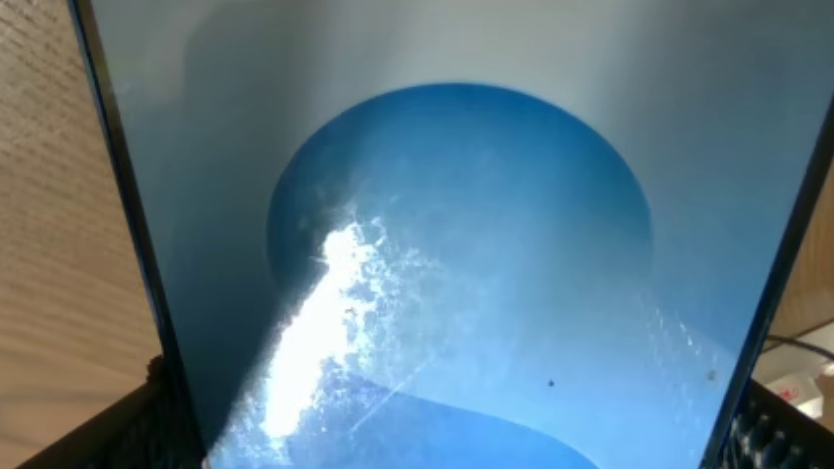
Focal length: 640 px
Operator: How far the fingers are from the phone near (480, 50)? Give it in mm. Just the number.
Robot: 57
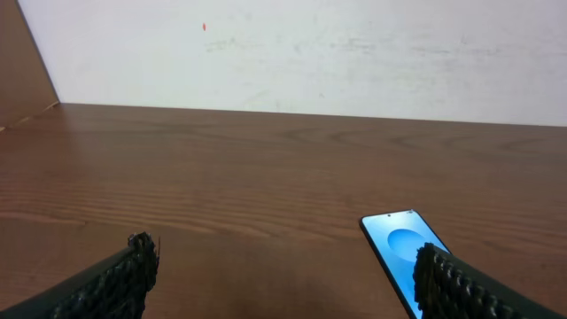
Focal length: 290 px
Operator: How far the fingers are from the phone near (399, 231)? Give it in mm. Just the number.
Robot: 266
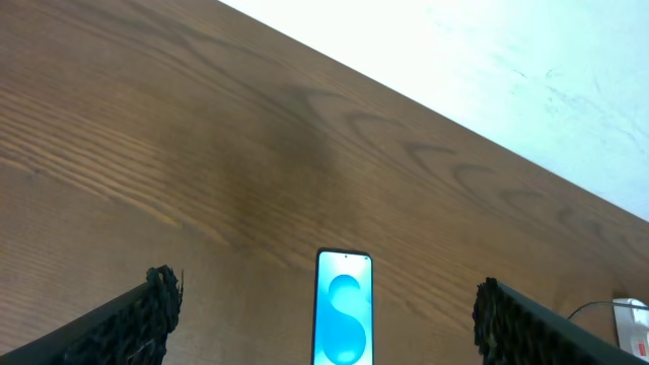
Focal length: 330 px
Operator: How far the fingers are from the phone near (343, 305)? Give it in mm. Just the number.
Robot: 326
